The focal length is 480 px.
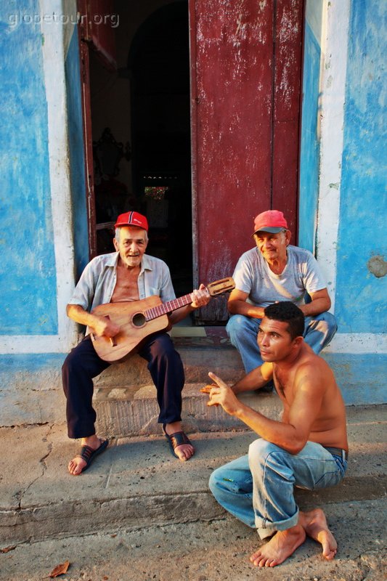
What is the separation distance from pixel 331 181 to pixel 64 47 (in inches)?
82.7

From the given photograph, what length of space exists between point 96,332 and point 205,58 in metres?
2.33

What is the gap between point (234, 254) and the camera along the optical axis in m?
4.02

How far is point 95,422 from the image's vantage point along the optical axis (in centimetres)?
322

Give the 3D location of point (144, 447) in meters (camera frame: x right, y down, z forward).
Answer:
(-0.32, 1.02, 3.09)

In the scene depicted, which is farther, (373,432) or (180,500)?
(373,432)

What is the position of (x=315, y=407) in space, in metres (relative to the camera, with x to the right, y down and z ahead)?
(0.56, 0.53, 2.17)

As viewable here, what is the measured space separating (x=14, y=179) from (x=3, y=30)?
39.4 inches

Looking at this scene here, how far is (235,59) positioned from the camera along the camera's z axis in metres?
3.76

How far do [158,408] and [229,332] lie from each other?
709mm

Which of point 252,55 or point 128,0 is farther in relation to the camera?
point 128,0

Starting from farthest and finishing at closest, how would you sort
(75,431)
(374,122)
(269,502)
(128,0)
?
(128,0) → (374,122) → (75,431) → (269,502)

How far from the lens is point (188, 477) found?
8.94ft

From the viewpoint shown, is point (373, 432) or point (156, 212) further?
point (156, 212)

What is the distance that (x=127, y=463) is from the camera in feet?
9.51

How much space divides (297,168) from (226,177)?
58 cm

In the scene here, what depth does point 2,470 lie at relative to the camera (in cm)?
288

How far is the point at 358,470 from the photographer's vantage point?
2.79 metres

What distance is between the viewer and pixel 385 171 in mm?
3484

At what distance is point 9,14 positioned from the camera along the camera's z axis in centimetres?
326

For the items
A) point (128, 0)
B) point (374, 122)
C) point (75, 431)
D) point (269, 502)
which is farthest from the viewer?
point (128, 0)

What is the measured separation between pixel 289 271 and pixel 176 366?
3.55 ft

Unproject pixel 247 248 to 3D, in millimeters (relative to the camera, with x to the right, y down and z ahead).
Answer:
(458, -351, 4008)
